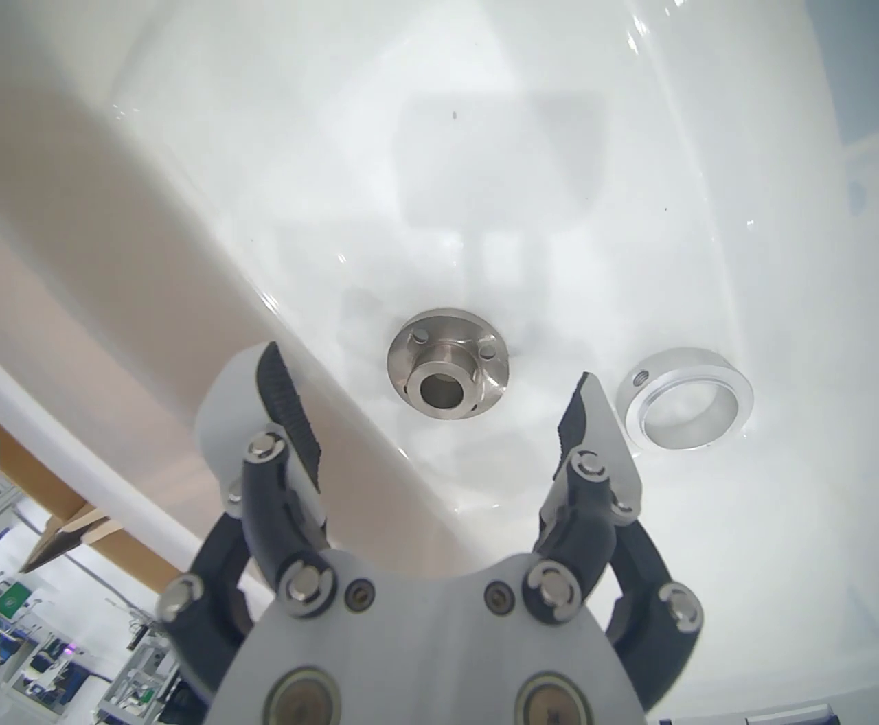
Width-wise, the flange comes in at 5 centimetres.
